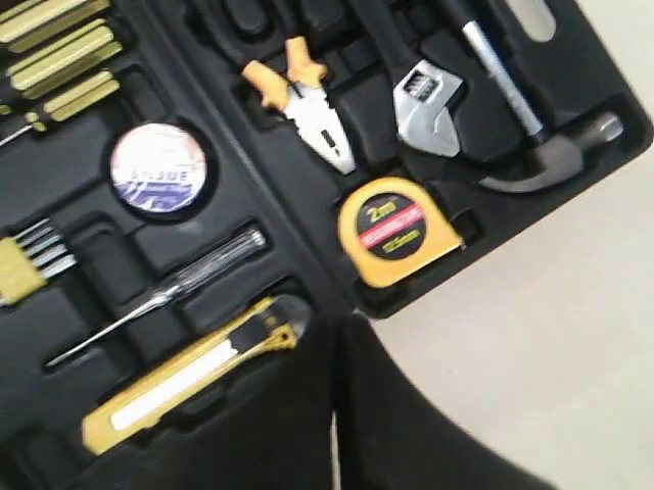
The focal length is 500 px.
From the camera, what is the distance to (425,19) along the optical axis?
305mm

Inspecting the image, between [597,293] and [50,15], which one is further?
[597,293]

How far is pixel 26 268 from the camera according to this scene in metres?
0.272

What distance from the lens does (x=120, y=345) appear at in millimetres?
280

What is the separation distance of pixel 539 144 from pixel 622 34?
10.8cm

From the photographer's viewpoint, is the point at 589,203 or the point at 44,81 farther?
the point at 589,203

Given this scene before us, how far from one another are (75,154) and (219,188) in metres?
0.081

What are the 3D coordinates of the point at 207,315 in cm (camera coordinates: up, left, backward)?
(-5.1, 6.7, -28.5)

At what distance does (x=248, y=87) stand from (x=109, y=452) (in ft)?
0.712

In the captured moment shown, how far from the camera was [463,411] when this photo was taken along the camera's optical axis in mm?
318

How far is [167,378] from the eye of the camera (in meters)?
0.276

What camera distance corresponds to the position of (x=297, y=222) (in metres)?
0.289

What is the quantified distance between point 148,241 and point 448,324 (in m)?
0.187

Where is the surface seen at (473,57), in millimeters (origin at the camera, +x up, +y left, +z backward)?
(101, -88, -303)

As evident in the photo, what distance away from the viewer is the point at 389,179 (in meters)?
0.290

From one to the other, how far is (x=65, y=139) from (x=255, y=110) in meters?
0.105

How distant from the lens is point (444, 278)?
29.5 centimetres

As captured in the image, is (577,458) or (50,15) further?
(577,458)

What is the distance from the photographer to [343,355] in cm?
9.6

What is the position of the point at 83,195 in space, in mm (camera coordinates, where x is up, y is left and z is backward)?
(17, 136, -283)

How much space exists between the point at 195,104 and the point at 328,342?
0.217 m
